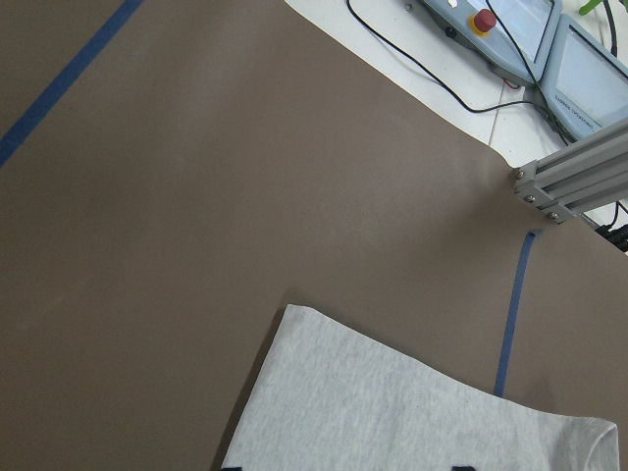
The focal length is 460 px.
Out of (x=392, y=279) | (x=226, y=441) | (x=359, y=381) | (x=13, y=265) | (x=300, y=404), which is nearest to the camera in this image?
(x=13, y=265)

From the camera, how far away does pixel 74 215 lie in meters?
0.28

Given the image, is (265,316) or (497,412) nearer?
(265,316)

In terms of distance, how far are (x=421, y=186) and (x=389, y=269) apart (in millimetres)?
89

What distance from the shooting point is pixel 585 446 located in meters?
0.40

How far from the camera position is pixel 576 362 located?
42.8cm

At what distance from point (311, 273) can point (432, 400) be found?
135 mm

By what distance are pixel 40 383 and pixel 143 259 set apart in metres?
0.09

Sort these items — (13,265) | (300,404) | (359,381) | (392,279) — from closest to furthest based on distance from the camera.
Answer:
(13,265) → (300,404) → (359,381) → (392,279)

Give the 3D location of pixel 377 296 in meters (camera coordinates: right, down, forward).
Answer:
(0.049, 0.045, 0.353)

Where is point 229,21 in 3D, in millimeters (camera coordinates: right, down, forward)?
(-69, -175, 368)

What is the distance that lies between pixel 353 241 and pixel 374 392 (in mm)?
113

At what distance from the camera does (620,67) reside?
0.78 m

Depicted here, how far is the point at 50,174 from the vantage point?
279mm

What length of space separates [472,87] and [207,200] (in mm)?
480

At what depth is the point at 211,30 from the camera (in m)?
0.36

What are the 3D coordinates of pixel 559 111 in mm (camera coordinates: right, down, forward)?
(358, -185, 665)

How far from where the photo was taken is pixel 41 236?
0.877 ft

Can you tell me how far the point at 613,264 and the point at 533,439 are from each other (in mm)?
232

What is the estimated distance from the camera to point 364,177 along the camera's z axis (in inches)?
15.04

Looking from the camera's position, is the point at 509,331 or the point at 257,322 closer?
the point at 257,322

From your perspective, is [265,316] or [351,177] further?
[351,177]

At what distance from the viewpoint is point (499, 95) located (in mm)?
665
